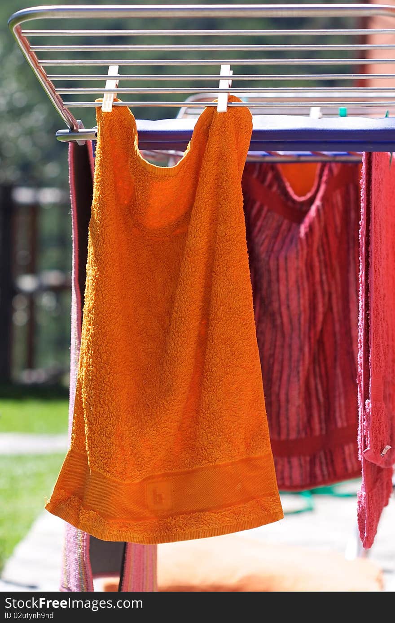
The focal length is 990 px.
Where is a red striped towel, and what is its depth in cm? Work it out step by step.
Position in the image: (377, 340)
Edges: (370, 546), (380, 153)
Size in pixels = √((380 - 370)² + (546 - 153)²) = 393 px
Actual size ≈ 49.1 cm
Distance from the camera = focal length × actual size / size in pixels = 990 × 49.1 / 393 = 123.7 cm
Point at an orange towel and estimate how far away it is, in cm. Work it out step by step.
Position in the image: (168, 347)
Edges: (164, 540), (205, 110)
Size in pixels = √((205 - 164)² + (540 - 110)²) = 432 px
Actual size ≈ 51.0 cm
Distance from the camera = focal length × actual size / size in pixels = 990 × 51.0 / 432 = 116.9 cm
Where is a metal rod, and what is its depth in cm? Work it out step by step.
Position in the image: (44, 78)
Edges: (14, 27), (75, 128)
Size in pixels = √((75 - 14)² + (128 - 27)²) = 118 px
Actual size ≈ 14.3 cm
Distance from the camera = focal length × actual size / size in pixels = 990 × 14.3 / 118 = 120.0 cm
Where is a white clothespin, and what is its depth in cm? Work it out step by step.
Position in the image: (224, 85)
Edges: (221, 112), (227, 65)
Size in pixels = √((227 - 221)² + (112 - 65)²) = 47 px
Actual size ≈ 5.6 cm
Distance from the camera = focal length × actual size / size in pixels = 990 × 5.6 / 47 = 118.0 cm
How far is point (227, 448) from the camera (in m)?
1.162
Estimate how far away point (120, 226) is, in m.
1.199
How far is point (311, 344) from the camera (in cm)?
163.3
